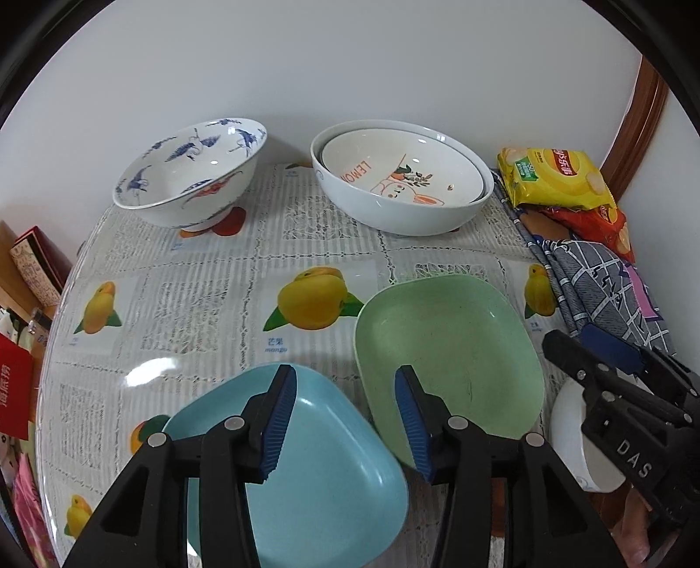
Depth check: is the spot at (409, 303) in front of the spot at (230, 414) from the camera's point of view? Yes or no?

no

What's the depth to the spot at (493, 208)? [millimeters] Digits only.

327

Not the pixel distance, the real one: how far is the lemon-print bowl at (394, 175) from the blue plate at (306, 472)? [millimeters] Digits only.

326

So how far away from us is the lemon-print bowl at (394, 175) in this picture? [millimeters] Digits only.

320

Tell which is farther away: the counter at (210, 271) or the blue-patterned porcelain bowl at (192, 170).

blue-patterned porcelain bowl

Give me the depth of the blue plate at (306, 472). [millimeters] Digits only.

139

